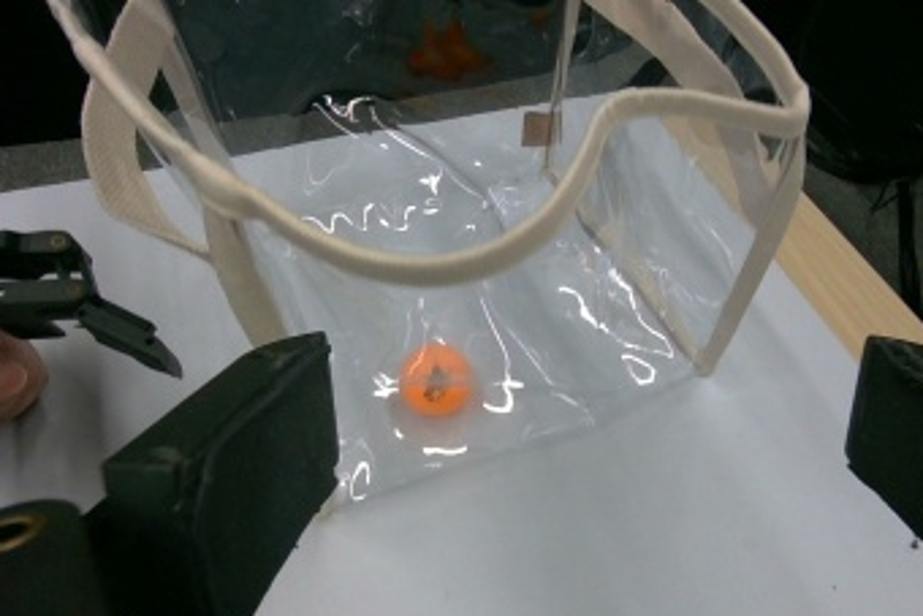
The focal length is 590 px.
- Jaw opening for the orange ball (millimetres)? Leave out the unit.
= 38
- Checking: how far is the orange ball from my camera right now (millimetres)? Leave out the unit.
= 314
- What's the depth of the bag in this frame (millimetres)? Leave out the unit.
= 423
